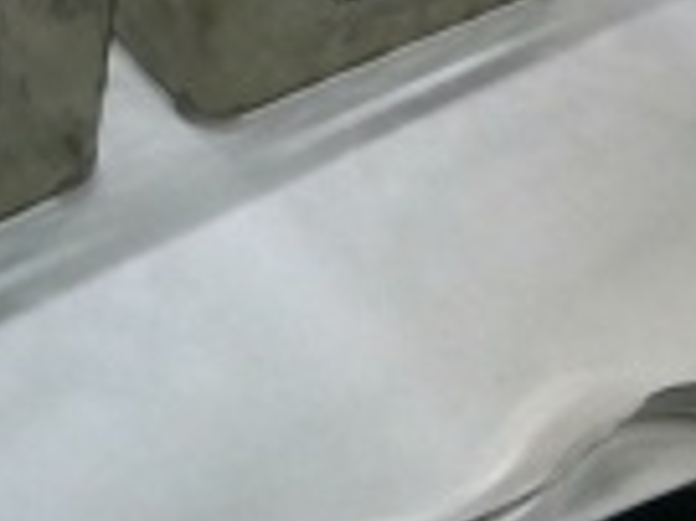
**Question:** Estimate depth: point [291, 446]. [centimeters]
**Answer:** 23.5 centimeters.

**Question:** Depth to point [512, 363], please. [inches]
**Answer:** 10.4 inches.

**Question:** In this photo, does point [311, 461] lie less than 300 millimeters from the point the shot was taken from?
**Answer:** Yes.

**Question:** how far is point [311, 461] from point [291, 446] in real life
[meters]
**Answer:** 0.005 meters.

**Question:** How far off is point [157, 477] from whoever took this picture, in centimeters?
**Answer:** 22.2 centimeters.

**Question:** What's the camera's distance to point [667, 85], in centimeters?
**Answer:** 35.0 centimeters.

